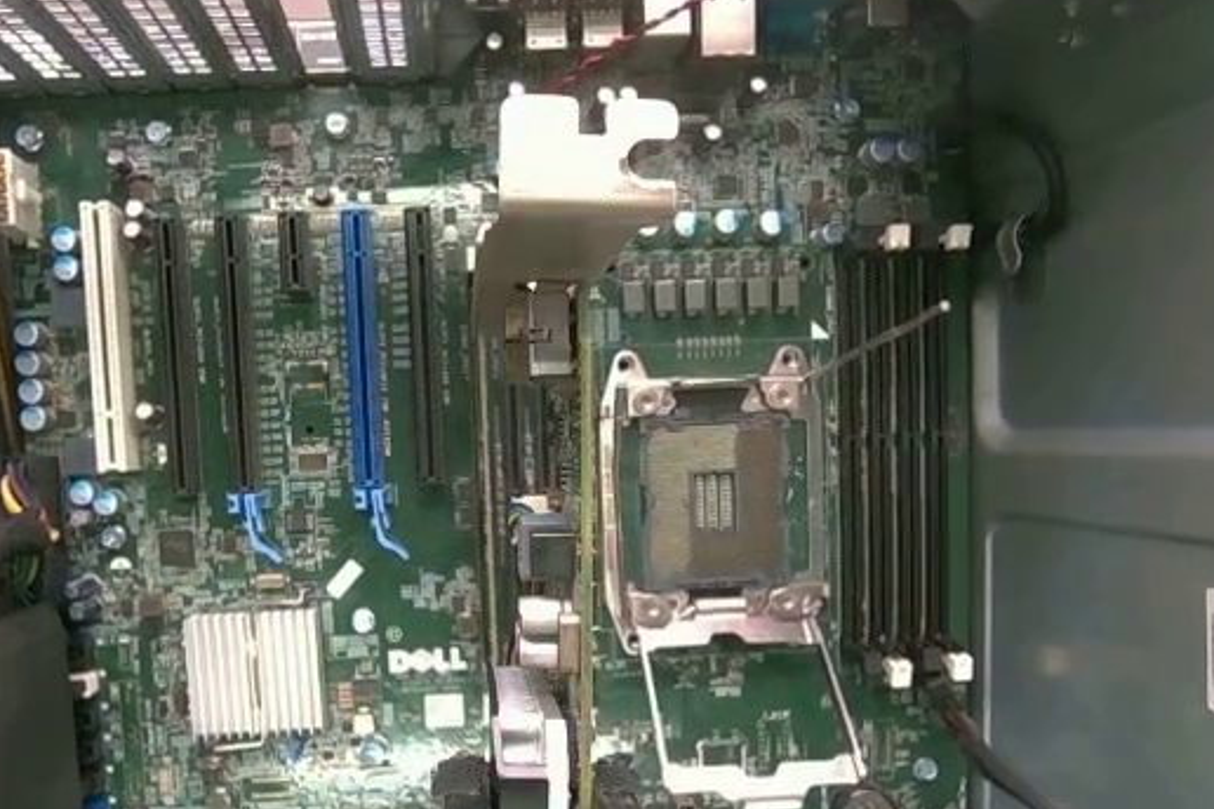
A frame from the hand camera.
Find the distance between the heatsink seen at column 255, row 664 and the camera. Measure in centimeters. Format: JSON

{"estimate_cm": 30.8}

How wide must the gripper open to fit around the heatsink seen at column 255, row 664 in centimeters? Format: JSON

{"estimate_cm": 4.4}

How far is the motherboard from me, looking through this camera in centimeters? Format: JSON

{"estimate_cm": 30.4}

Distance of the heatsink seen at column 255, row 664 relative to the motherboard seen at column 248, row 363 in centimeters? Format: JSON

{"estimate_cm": 10.0}

